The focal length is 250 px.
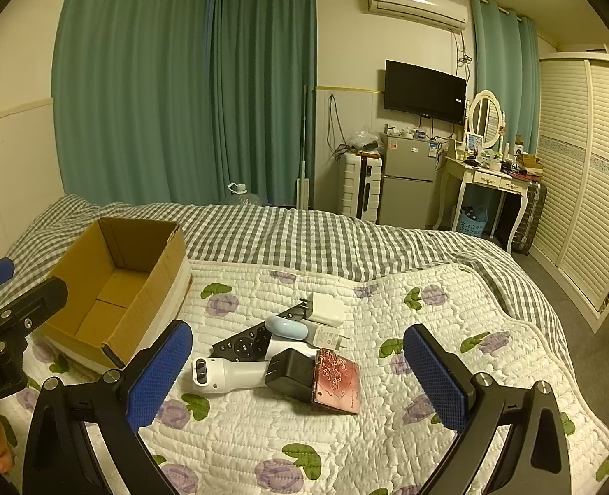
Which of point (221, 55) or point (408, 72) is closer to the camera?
point (408, 72)

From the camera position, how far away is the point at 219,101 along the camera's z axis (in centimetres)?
195.6

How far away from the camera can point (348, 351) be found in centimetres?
32.9

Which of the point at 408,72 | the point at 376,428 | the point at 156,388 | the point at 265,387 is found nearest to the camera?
the point at 156,388

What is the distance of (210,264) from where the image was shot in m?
0.43

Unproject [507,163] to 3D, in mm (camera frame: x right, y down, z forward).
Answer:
(1765, -725, 1581)

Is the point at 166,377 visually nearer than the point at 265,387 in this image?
Yes

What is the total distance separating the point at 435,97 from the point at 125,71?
225.0 centimetres

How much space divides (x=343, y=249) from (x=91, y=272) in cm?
47.3

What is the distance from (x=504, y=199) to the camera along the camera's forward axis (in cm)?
185.1

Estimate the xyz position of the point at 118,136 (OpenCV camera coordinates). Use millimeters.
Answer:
(-1011, -610, 1010)

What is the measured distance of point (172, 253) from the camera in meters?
0.31

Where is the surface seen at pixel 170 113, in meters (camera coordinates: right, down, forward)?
(-0.912, -0.917, 1.384)

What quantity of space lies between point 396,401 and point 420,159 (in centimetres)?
181.6

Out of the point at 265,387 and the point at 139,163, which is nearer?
the point at 265,387

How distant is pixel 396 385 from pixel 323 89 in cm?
219.7

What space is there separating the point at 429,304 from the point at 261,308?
263 millimetres

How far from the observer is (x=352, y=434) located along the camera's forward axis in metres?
0.22

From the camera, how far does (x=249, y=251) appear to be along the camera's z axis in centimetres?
46.0

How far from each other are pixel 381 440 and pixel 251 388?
167mm

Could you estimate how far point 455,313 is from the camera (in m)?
0.33

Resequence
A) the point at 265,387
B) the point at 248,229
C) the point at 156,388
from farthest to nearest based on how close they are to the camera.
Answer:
the point at 248,229, the point at 265,387, the point at 156,388

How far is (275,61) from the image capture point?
1.77 metres
